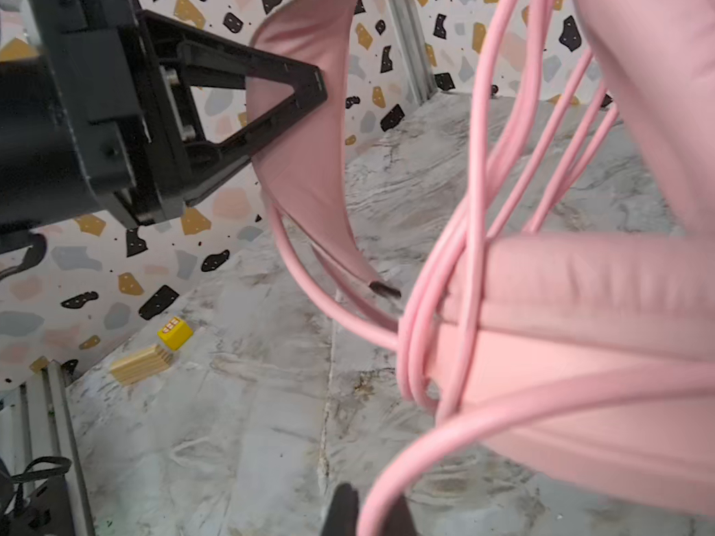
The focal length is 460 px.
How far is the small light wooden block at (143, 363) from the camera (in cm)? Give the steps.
True span ≈ 6.7 cm
Opposite edges: (115, 377), (169, 352)
Span in the image = √((169 - 115)² + (377 - 352)²) = 60 px
Distance from the camera = focal length · true span / span in the image = 460 · 6.7 / 60 = 51.4 cm
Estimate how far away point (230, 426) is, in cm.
43.7
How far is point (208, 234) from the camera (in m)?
0.716
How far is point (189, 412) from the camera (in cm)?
47.0
